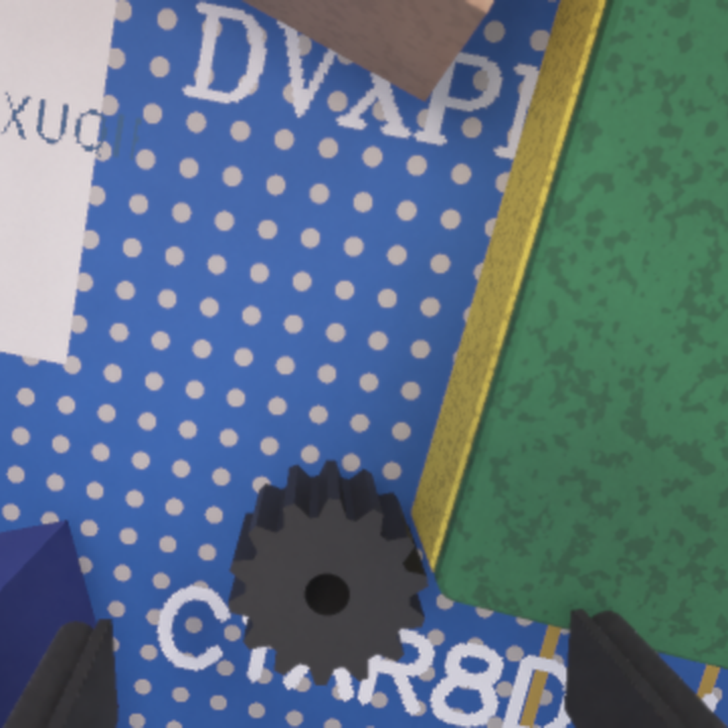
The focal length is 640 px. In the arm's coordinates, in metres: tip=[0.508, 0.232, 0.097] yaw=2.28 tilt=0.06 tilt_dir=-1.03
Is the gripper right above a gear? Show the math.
Gear: at (326, 544)
Where the gripper would land: (334, 547)
Offset right in the picture ≈ -0.002 m
Offset up in the picture ≈ 0.011 m
Picture right, in the arm's axes = (cos(yaw), sin(yaw)) = (cos(2.28), sin(2.28)) = (-0.651, 0.759)
Picture up, in the arm's axes = (-sin(yaw), cos(yaw)) = (-0.759, -0.651)
Move = offset right * picture right + offset up * picture up = -0.002 * (-0.651, 0.759) + 0.011 * (-0.759, -0.651) = (-0.007, -0.009) m
New position = tip + move = (0.508, 0.232) + (-0.007, -0.009) = (0.501, 0.223) m
Distance to move = sqrt((-0.007)^2 + (-0.009)^2) = 0.011 m
Lined up (within 0.02 m)? 0.011 < 0.02, so yes
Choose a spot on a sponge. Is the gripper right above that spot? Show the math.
Sponge: at (702, 336)
Where the gripper would land: (334, 547)
Offset right in the picture ≈ 0.056 m
Offset up in the picture ≈ 0.051 m
Picture right, in the arm's axes = (cos(yaw), sin(yaw)) = (cos(2.28), sin(2.28)) = (-0.651, 0.759)
Picture up, in the arm's axes = (-sin(yaw), cos(yaw)) = (-0.759, -0.651)
Move = offset right * picture right + offset up * picture up = 0.056 * (-0.651, 0.759) + 0.051 * (-0.759, -0.651) = (-0.075, 0.009) m
New position = tip + move = (0.508, 0.232) + (-0.075, 0.009) = (0.433, 0.241) m
Distance to move = sqrt((-0.075)^2 + 0.009^2) = 0.076 m
Lined up (within 0.02 m)? 0.076 >= 0.02, so no
